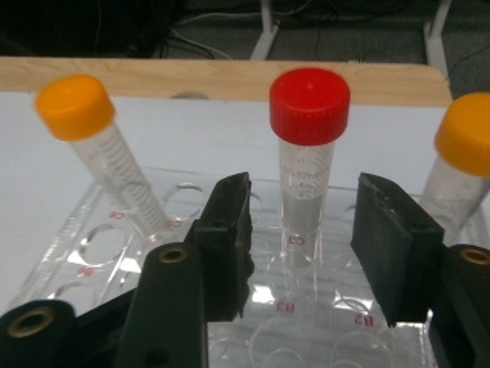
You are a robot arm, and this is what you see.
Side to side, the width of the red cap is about 0.019 metres.
